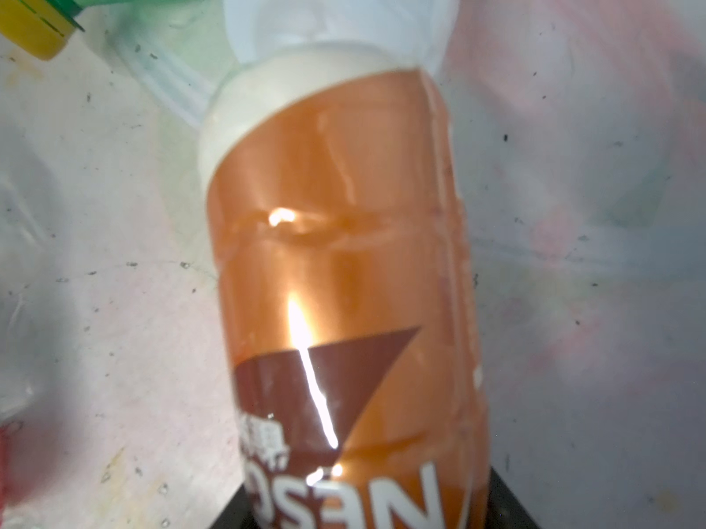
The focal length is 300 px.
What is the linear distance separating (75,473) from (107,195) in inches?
3.99

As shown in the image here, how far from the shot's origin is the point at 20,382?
12.2cm

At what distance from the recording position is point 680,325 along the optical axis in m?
0.094

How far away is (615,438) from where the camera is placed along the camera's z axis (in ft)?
0.298

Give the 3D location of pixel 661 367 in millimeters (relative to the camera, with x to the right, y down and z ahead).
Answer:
(102, 32, 92)

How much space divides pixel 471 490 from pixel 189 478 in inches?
3.97

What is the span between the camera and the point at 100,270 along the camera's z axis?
125mm

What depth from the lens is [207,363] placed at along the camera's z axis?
11.3 centimetres

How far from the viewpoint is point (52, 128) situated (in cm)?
13.9

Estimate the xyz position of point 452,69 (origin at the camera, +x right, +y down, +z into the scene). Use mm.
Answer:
(39, -71, 118)

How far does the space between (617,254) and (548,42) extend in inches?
3.14

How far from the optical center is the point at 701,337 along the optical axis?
0.092 metres

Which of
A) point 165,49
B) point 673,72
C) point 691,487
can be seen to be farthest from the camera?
point 165,49

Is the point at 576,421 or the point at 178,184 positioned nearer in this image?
the point at 576,421

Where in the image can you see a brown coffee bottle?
[339,275]

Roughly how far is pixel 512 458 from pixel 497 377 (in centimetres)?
2.5

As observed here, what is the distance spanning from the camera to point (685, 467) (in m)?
0.087

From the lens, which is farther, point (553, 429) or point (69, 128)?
point (69, 128)
